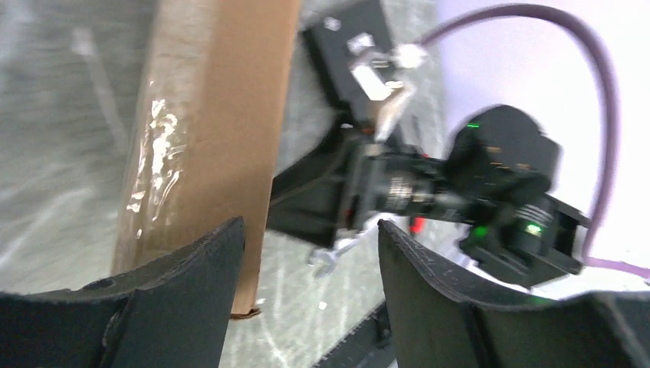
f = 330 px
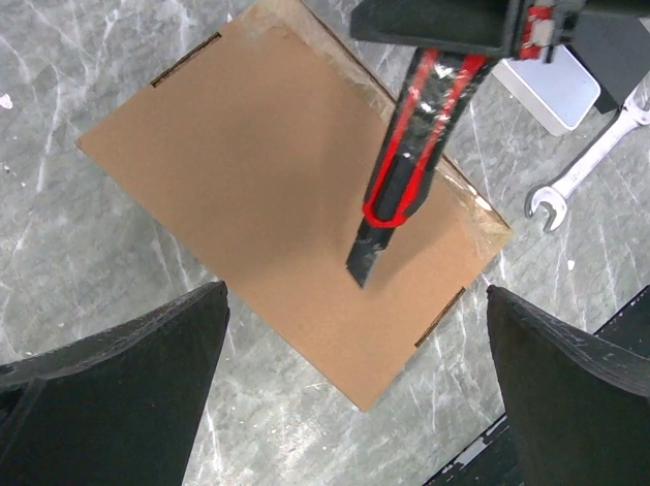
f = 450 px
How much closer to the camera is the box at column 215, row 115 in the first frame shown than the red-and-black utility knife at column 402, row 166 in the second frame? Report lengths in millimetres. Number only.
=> 69
